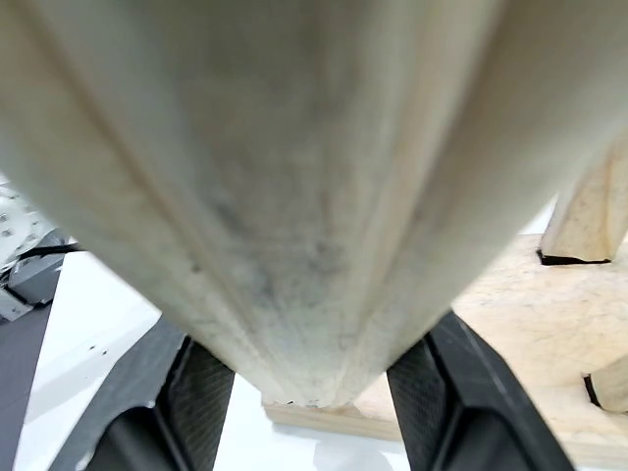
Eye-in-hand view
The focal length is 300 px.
How far back from the lens is the point at [587, 76]?
(a) 29 millimeters
(b) 13 millimeters
(c) 139 millimeters
(d) 64 millimeters
=> a
Of the two, the point at [189, 359] and the point at [491, 40], which one is farther back?
(a) the point at [189, 359]
(b) the point at [491, 40]
=> a
need distance the point at [171, 68] to the point at [108, 266]
(a) 32 millimeters
(b) 102 millimeters
(c) 57 millimeters
=> a
